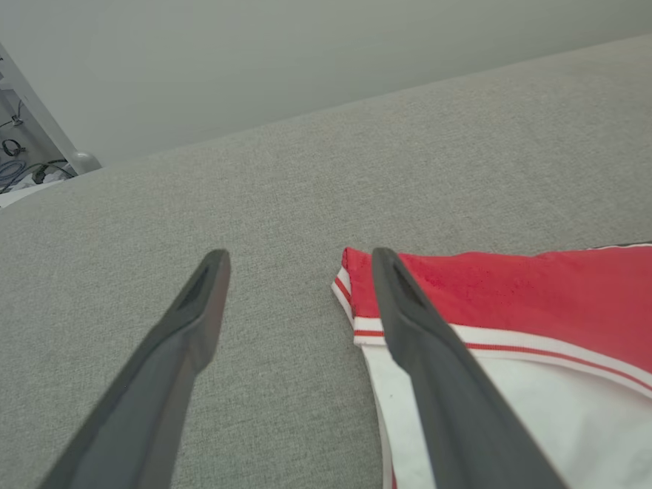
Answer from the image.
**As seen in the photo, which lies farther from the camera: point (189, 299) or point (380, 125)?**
Point (380, 125).

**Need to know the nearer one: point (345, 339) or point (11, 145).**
Point (345, 339).

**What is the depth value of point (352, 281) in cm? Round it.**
24 centimetres.

